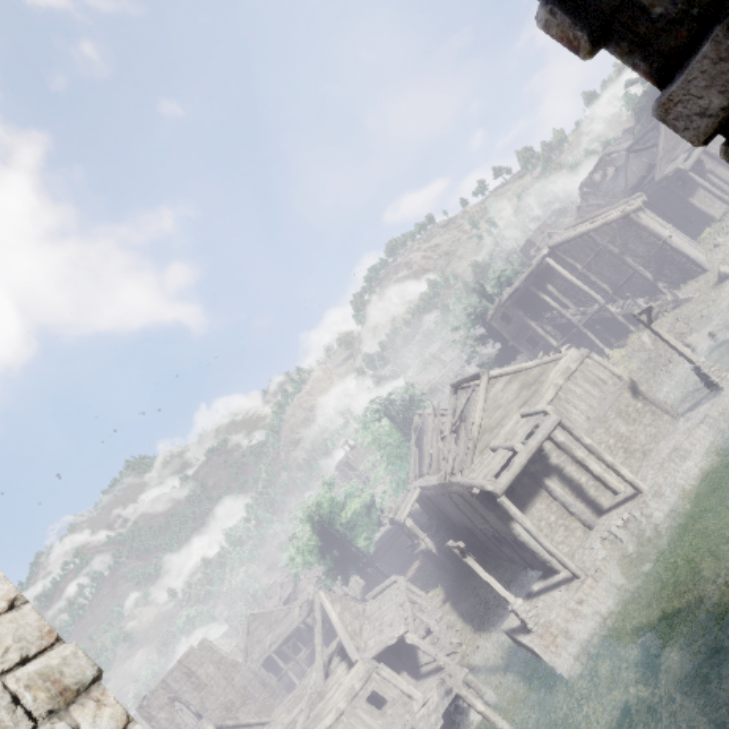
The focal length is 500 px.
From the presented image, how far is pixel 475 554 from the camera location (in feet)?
104

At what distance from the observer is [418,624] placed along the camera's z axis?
30.0 metres

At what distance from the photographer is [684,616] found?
15.5m

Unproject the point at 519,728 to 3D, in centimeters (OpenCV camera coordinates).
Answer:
(602, 1413, 1816)

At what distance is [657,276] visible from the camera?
36421mm

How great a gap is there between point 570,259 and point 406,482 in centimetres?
2171

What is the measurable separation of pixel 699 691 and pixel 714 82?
53.5 ft

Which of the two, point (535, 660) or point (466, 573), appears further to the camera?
point (466, 573)

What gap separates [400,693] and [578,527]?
11.1 metres

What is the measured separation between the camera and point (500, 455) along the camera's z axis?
73.2 feet

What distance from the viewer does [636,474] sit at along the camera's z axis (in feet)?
76.6

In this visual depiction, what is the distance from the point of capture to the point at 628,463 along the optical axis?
23.9 metres

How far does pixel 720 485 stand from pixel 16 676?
2310cm

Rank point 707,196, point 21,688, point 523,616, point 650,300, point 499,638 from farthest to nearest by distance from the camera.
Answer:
point 707,196, point 650,300, point 499,638, point 523,616, point 21,688

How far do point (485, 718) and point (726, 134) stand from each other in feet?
73.6

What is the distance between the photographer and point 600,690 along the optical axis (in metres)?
16.2

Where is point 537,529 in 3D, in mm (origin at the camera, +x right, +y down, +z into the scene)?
(7252, 7033, 20555)

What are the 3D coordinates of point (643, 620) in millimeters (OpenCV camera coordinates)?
(9871, 9165, 17040)

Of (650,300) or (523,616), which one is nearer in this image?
(523,616)

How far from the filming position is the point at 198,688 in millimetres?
34994

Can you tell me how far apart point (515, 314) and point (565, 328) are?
14.1 feet

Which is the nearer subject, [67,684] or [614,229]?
[67,684]

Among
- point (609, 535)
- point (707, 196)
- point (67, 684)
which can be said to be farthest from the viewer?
point (707, 196)
